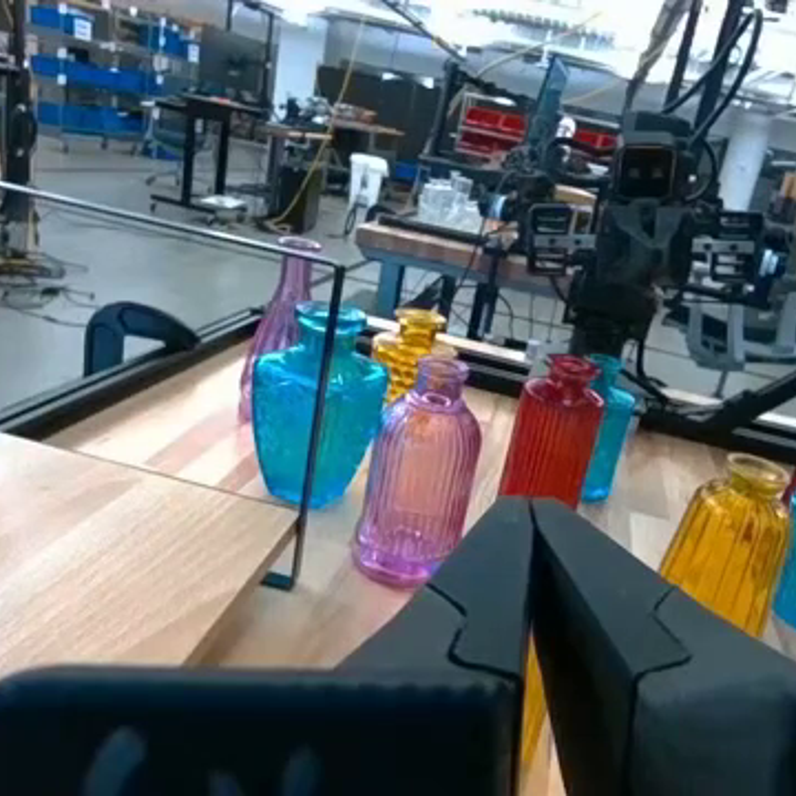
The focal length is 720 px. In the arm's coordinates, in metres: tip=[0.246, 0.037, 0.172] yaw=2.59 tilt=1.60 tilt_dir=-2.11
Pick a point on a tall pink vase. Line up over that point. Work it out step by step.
Tall pink vase: at (430, 432)
Going straight down, the gripper lands: below the picture
Gap right in the picture ~ -0.018 m
Gap up in the picture ~ 0.270 m
Picture right, in the arm's axes = (cos(yaw), sin(yaw)) = (cos(2.59), sin(2.59)) = (-0.852, 0.524)
Picture up, in the arm's axes = (-sin(yaw), cos(yaw)) = (-0.524, -0.852)
Move = gap right * picture right + gap up * picture up = -0.018 * (-0.852, 0.524) + 0.270 * (-0.524, -0.852) = (-0.126, -0.239) m
New position = tip + move = (0.246, 0.037) + (-0.126, -0.239) = (0.120, -0.202) m
Length of the move = sqrt((-0.126)**2 + (-0.239)**2) = 0.270 m
Lined up already (within 0.02 m)? 0.270 >= 0.02, so no
